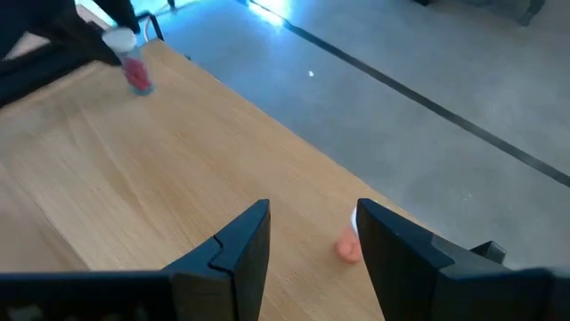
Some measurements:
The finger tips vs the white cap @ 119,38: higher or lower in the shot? lower
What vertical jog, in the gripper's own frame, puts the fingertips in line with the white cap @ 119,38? 6.9cm up
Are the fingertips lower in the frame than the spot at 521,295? no
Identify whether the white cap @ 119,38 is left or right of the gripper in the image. left
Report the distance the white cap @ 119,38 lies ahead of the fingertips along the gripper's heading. roughly 18.5cm
